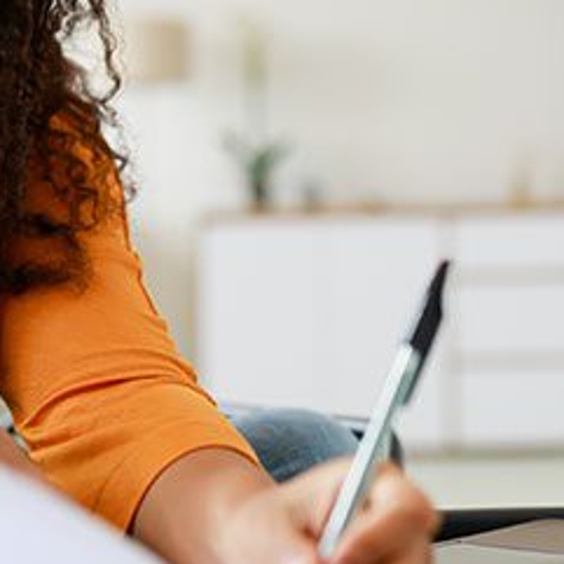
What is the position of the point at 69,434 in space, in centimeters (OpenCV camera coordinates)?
(-14, 10, 121)

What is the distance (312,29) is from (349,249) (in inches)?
42.3

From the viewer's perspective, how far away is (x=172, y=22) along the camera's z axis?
698cm

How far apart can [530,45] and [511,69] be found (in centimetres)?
12

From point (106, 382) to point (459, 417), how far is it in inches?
222

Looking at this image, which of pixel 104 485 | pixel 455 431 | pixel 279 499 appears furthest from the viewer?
pixel 455 431

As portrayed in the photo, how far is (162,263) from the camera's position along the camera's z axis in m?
7.46

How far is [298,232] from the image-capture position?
6.93m

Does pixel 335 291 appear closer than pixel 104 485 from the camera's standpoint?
No

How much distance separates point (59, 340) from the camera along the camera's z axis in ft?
4.21

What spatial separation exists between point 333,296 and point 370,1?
1.32 meters

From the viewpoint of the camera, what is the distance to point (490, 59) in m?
7.46

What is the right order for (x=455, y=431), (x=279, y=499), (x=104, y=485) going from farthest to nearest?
(x=455, y=431), (x=104, y=485), (x=279, y=499)

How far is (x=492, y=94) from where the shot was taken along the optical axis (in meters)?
7.46

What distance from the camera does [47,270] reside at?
132 centimetres

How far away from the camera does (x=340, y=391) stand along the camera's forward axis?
694 centimetres

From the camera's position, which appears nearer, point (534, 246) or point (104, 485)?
point (104, 485)

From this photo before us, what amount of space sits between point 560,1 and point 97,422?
650 centimetres

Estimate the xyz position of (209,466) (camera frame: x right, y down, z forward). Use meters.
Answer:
(-0.04, 0.10, 1.06)

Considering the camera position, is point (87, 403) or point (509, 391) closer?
point (87, 403)

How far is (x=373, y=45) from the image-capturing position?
7469 millimetres

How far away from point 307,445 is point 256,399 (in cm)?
551

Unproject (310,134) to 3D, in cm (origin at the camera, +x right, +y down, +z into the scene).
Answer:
(11, -59, 752)
